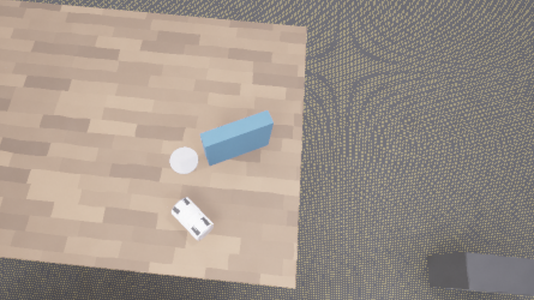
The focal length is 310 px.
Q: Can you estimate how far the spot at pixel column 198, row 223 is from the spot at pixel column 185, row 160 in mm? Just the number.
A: 233
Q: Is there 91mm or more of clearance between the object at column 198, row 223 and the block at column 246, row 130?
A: Yes.
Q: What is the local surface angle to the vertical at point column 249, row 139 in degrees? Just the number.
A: 0
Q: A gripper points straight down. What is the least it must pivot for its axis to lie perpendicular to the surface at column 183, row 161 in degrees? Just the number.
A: 0
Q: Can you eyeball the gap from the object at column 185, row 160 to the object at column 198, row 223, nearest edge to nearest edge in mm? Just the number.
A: 91
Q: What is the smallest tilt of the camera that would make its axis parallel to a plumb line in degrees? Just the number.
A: 23
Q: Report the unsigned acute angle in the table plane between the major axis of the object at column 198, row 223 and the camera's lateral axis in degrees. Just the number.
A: 43
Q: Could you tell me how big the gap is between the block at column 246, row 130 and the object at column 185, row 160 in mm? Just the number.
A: 25
